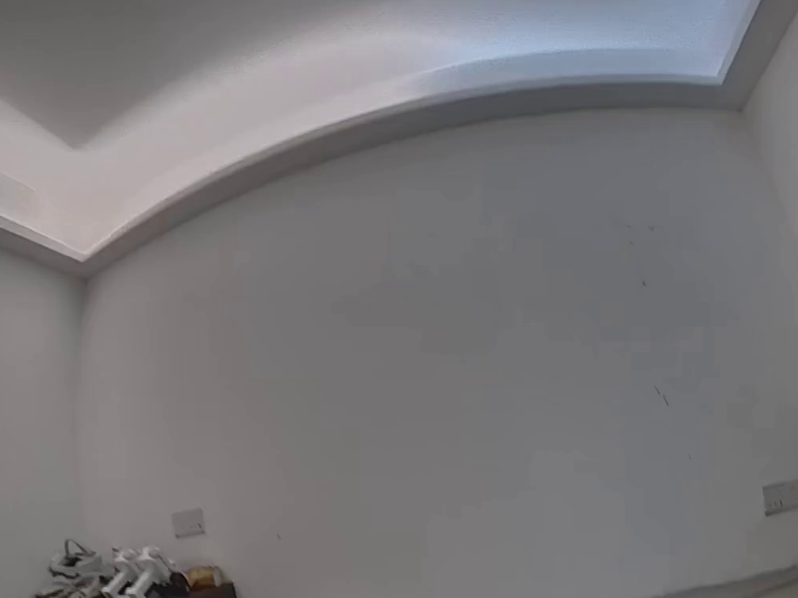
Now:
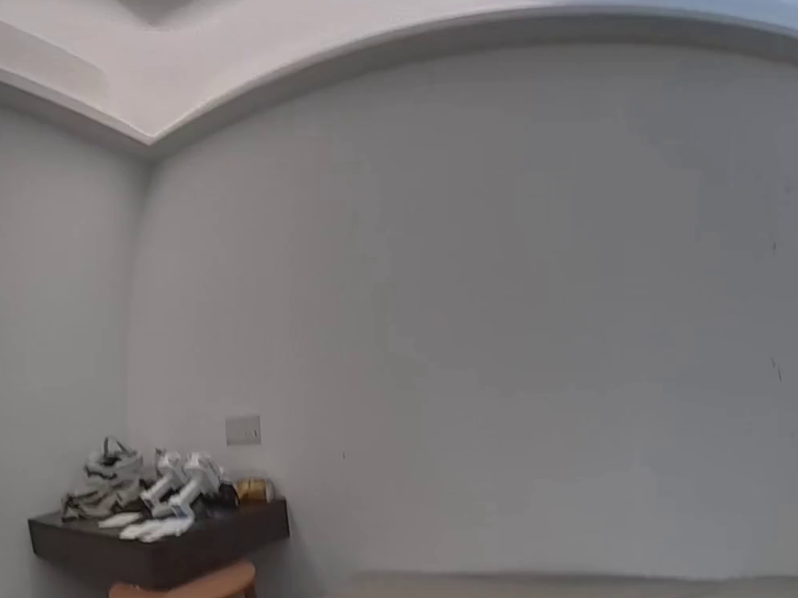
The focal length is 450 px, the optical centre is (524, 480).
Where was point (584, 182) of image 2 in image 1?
[460, 255]
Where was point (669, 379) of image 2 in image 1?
[559, 422]
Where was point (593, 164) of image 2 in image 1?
[467, 236]
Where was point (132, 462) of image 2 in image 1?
[91, 562]
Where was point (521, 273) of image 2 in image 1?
[413, 348]
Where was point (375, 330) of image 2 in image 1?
[293, 417]
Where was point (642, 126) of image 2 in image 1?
[508, 192]
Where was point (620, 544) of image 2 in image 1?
[540, 582]
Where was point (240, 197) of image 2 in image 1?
[165, 305]
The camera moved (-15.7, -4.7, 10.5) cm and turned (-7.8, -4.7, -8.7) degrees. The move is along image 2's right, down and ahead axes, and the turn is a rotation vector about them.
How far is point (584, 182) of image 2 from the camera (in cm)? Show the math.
In image 1: (460, 255)
Lens distortion: too large to triangulate
Depth by eye ~ 118.5 cm
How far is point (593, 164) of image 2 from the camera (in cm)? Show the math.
In image 1: (467, 236)
Lens distortion: too large to triangulate
Depth by eye ~ 117.0 cm
